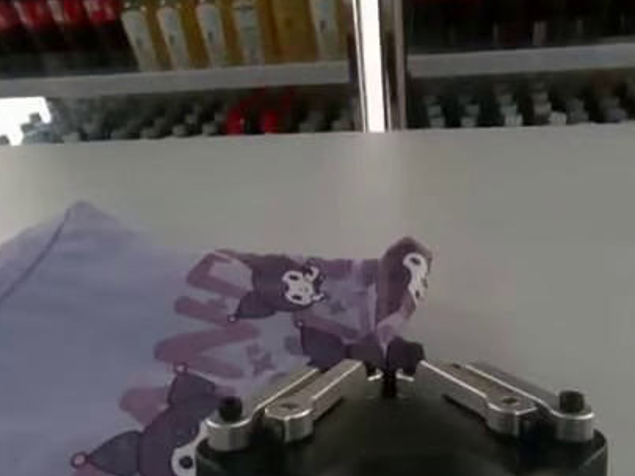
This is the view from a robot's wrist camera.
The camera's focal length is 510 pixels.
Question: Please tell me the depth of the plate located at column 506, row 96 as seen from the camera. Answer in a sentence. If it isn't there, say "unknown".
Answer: unknown

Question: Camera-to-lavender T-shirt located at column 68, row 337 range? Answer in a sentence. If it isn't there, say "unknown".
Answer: The camera sees the lavender T-shirt located at column 68, row 337 at a depth of 0.270 metres.

